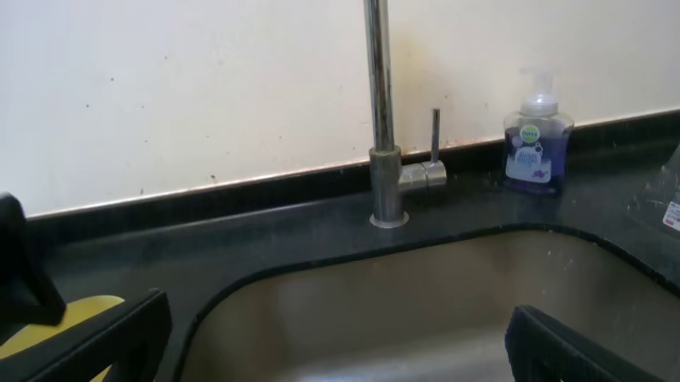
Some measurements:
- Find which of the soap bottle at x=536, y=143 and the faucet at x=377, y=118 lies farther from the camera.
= soap bottle
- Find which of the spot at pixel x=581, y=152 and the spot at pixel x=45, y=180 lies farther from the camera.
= spot at pixel x=581, y=152
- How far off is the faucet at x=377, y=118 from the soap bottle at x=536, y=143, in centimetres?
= 22.6
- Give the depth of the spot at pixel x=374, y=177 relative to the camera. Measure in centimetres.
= 42.5
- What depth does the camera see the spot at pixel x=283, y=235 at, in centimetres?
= 44.9
